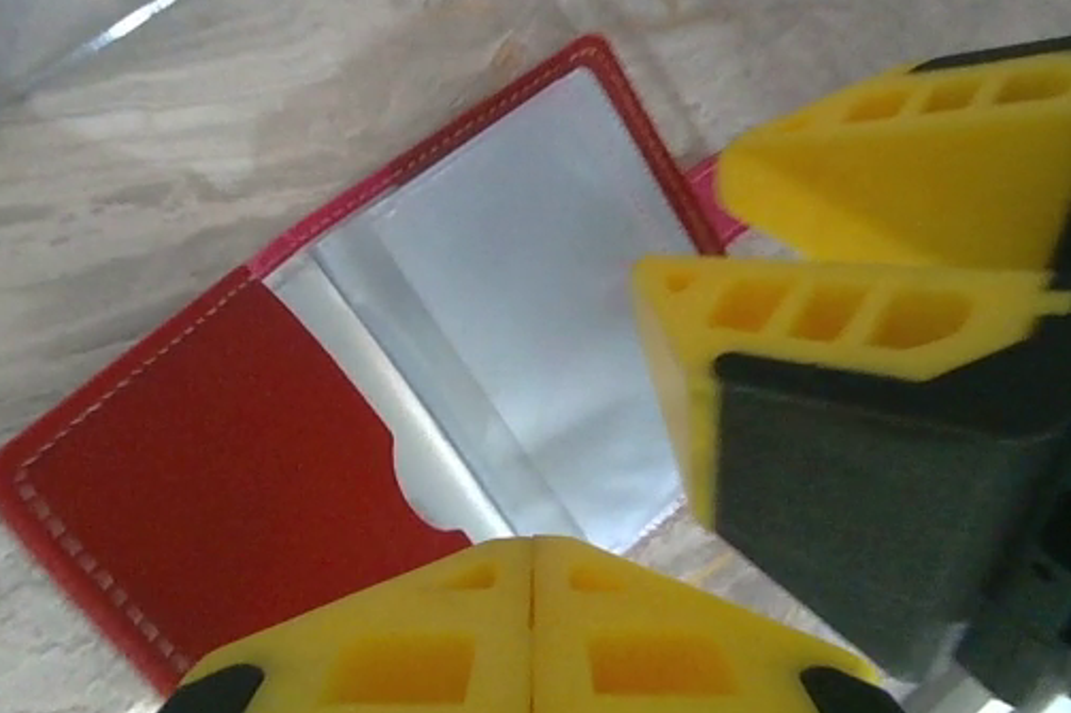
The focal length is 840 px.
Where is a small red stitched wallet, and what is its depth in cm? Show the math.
Position in the image: (412, 384)
Opposite edges: (100, 626), (708, 221)
Apparent span = √((708 − 100)² + (626 − 221)²) = 731 px
Physical span ≈ 15.3 cm
Depth = focal length × physical span ÷ apparent span = 840 × 15.3 ÷ 731 = 17.6 cm
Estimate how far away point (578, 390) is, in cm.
18.8
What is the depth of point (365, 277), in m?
0.170
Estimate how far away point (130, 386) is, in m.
0.148
